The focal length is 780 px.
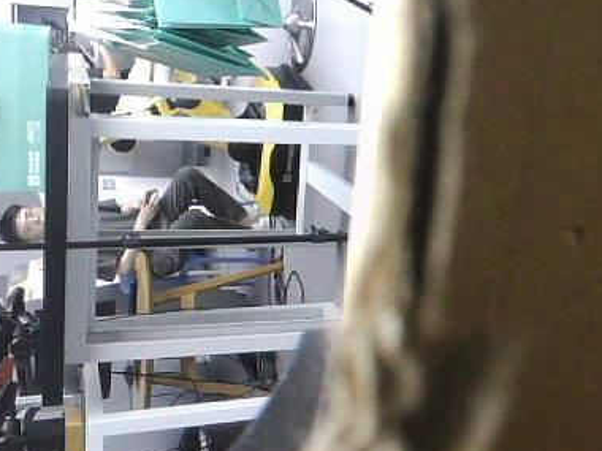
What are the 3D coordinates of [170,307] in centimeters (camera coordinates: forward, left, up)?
(330.7, 53.7, -33.8)

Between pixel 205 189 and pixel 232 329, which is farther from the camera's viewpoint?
pixel 205 189

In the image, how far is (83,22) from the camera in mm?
2013

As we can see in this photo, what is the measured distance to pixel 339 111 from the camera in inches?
112.24

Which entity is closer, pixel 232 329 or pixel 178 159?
pixel 232 329

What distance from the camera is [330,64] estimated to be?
3.011m

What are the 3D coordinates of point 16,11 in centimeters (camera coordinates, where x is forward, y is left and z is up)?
(501.2, 178.0, 135.1)

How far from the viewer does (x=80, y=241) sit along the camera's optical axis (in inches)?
69.06

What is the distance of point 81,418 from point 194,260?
1.766 m

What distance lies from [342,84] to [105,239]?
52.59 inches

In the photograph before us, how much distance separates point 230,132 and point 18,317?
2.983 feet

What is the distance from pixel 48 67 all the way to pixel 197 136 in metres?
0.494

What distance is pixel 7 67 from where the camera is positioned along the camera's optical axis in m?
1.989

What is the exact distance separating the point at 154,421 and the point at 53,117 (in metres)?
0.729

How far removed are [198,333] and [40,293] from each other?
592 millimetres

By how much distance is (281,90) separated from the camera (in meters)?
2.830

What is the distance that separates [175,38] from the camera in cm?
192.6

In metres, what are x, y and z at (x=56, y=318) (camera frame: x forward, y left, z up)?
(1.747, 0.524, -0.199)

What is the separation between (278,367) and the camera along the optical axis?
340.4 cm

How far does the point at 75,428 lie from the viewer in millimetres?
1805
